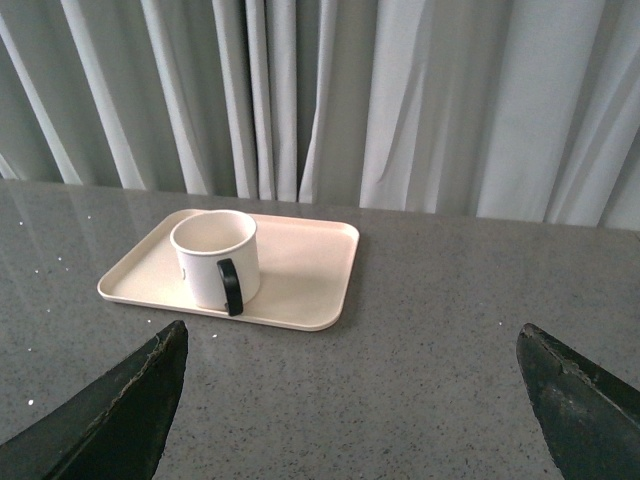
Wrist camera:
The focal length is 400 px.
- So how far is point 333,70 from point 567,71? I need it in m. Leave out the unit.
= 0.298
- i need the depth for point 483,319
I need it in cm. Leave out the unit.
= 44.4
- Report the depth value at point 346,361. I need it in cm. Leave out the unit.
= 39.7
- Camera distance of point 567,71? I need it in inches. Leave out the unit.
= 19.1
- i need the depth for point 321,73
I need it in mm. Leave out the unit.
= 547
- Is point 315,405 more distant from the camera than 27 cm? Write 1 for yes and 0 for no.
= 1
